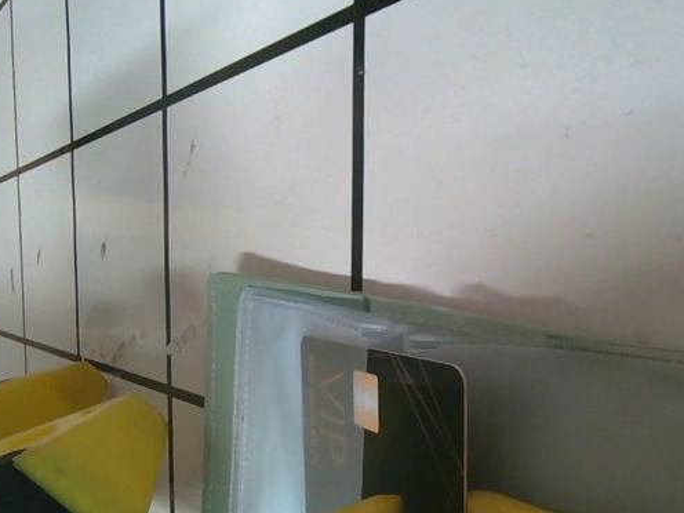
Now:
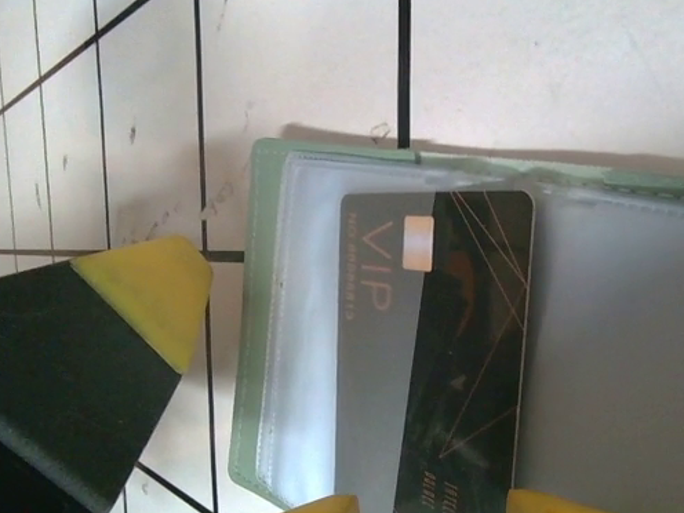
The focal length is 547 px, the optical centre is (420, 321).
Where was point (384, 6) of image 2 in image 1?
[338, 194]
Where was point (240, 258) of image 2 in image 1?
[200, 403]
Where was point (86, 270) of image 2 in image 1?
[30, 467]
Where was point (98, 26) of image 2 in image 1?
[74, 137]
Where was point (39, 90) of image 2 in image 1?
[16, 180]
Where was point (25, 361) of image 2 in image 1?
out of view
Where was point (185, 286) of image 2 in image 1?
[140, 455]
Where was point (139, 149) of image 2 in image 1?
[109, 265]
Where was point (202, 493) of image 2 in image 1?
out of view
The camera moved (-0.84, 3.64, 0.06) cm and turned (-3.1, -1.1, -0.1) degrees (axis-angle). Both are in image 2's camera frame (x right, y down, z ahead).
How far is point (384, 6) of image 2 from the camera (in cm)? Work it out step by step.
Same point in image 1: (338, 194)
Lens distortion: small
With the camera's turn undone = (338, 194) rotated by (3.1, 1.1, 0.1) degrees = (348, 163)
Shift in y = 163 − 6 = 157 px
Pixels from centre = 163 − 321 = -158 px
Depth = (focal length × move down − pixels from centre × move ahead) ÷ shift = (547 × 3.64 − (-158) × 0.06) ÷ 157 = (1991.08 − (-9.48)) ÷ 157 = 2000.56 ÷ 157 = 12.7 cm
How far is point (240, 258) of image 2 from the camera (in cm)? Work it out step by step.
Same point in image 1: (200, 403)
Lens distortion: small
With the camera's turn undone = (200, 403) rotated by (3.1, 1.1, 0.1) degrees = (213, 372)
Shift in y = 372 − 258 = 114 px
Pixels from centre = 372 − 321 = 51 px
Depth = (focal length × move down − pixels from centre × move ahead) ÷ shift = (547 × 3.64 − 51 × 0.06) ÷ 114 = (1991.08 − 3.06) ÷ 114 = 1988.02 ÷ 114 = 17.4 cm
